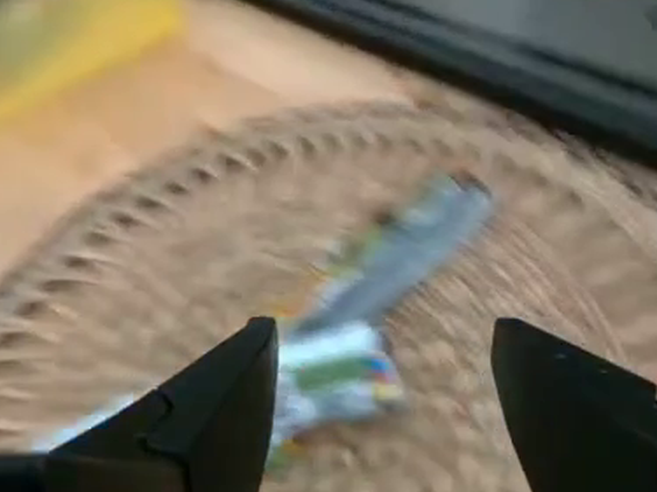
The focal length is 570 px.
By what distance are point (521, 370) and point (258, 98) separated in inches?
12.30

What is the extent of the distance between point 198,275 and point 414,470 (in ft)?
0.448

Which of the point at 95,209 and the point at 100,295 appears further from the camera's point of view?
the point at 95,209

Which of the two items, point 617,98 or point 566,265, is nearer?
point 566,265

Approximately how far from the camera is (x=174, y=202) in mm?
313

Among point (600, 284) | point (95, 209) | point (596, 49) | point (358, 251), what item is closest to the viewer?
point (600, 284)

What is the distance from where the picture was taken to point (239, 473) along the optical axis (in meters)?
0.077

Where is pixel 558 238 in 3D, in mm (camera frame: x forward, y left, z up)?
(251, -102, 3)

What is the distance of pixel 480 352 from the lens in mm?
224

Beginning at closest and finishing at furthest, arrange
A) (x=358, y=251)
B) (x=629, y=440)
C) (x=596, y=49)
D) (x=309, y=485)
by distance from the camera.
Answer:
1. (x=629, y=440)
2. (x=309, y=485)
3. (x=358, y=251)
4. (x=596, y=49)

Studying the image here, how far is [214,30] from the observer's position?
0.441 meters

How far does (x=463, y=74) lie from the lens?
333 millimetres

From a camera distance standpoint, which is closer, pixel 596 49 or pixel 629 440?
pixel 629 440

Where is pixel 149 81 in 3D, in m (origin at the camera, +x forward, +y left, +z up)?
(0.410, 0.130, 0.120)

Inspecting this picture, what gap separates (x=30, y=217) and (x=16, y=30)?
14.5 centimetres

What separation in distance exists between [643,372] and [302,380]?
12.5 centimetres

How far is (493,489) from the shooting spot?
7.56 inches

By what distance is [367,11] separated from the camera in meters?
0.389

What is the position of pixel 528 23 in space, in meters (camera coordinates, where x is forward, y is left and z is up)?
(1.804, -0.643, 0.717)

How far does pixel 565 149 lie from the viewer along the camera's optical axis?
28.3cm

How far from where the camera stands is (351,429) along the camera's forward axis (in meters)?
0.214

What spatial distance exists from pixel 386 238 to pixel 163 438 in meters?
0.213

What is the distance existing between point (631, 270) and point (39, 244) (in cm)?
30.3
